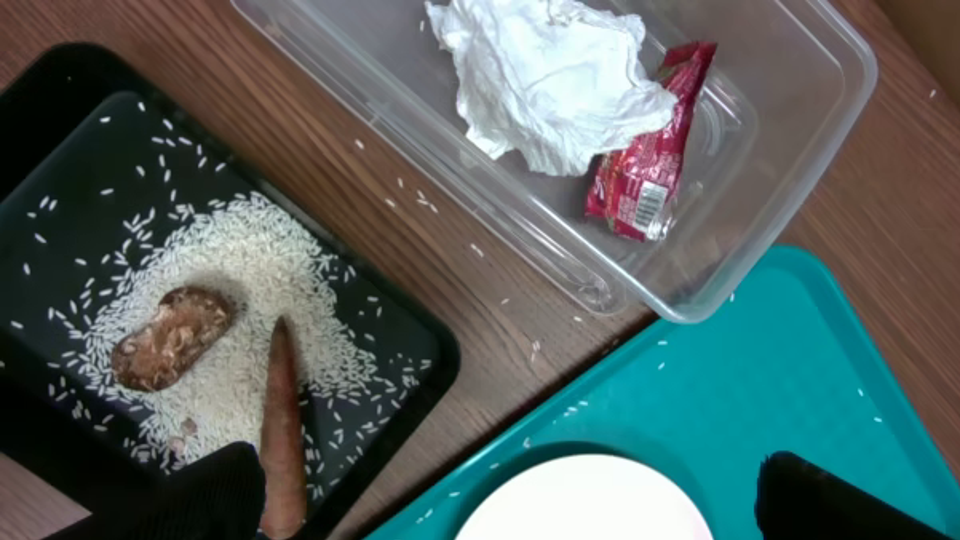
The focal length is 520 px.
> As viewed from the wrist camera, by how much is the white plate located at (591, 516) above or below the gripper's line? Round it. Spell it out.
down twenty-one centimetres
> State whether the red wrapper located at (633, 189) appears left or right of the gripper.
right
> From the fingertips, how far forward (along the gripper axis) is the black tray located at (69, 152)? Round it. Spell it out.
twenty-two centimetres
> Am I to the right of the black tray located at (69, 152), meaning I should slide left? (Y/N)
Y
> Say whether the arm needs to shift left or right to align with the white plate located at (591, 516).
right
